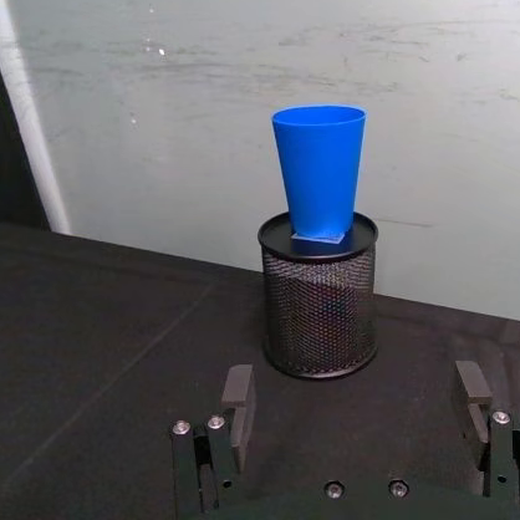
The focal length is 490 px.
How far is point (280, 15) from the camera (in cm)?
65.4
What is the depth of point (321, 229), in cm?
33.6
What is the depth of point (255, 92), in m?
0.72
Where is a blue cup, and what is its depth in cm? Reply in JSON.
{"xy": [320, 137], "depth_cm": 30.2}
